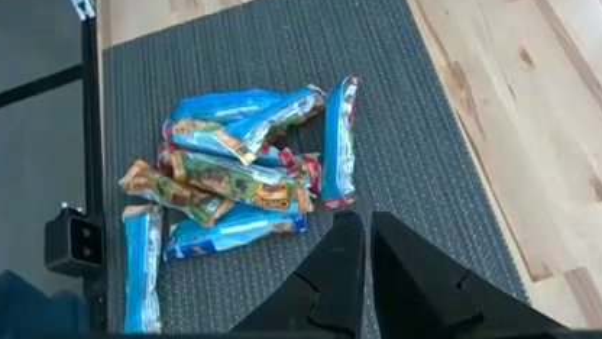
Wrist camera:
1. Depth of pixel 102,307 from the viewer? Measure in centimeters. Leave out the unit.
44.5
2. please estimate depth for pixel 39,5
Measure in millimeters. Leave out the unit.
1990
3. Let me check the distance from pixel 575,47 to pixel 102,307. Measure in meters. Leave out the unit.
0.507
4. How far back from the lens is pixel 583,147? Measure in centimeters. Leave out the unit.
39.5
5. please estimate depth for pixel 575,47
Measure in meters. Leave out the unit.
0.432
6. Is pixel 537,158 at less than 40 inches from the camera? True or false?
true
